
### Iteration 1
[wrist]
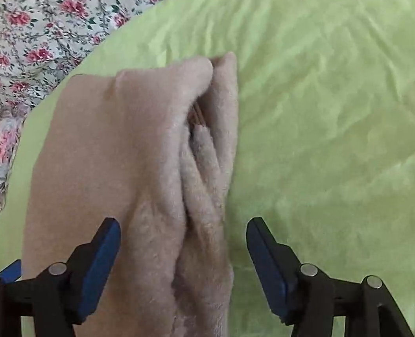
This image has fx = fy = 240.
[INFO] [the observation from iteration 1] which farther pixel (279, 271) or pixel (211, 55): Pixel (211, 55)
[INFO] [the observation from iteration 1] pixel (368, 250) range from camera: 9.3 cm

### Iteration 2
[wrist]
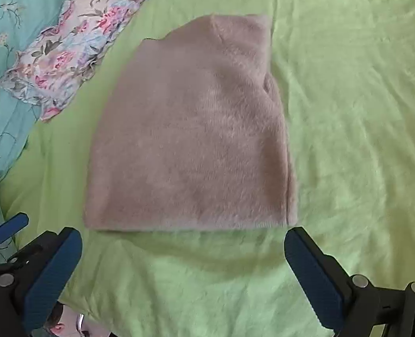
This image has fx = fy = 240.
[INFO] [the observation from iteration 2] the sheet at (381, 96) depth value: 19.3 cm
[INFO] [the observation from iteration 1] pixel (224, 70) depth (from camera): 18.2 cm
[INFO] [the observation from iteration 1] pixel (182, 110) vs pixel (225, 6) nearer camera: Pixel (182, 110)
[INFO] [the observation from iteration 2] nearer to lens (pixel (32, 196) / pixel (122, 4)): Pixel (32, 196)
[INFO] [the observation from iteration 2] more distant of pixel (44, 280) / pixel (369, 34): Pixel (369, 34)
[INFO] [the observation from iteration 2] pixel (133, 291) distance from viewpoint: 21.6 cm
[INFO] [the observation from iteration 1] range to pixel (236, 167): 16.7 cm
